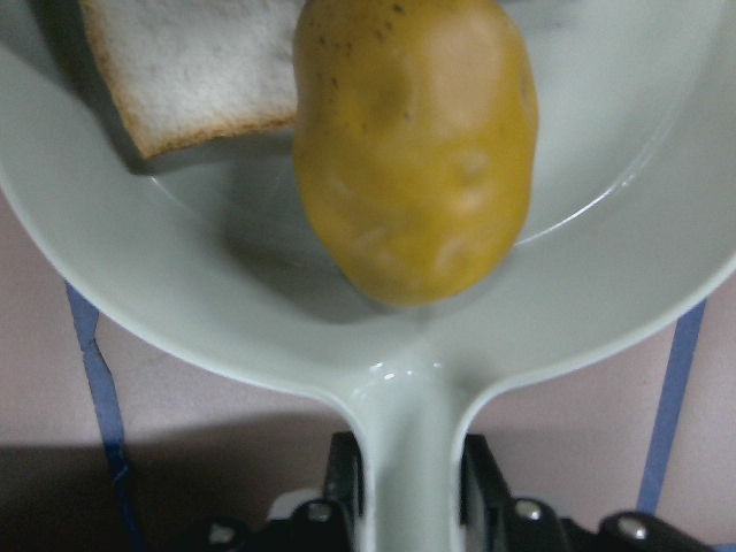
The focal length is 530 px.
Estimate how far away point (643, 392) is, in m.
0.229
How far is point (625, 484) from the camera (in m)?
0.246
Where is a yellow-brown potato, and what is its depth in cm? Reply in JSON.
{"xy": [415, 135], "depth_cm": 11.8}
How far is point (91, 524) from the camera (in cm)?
24.6
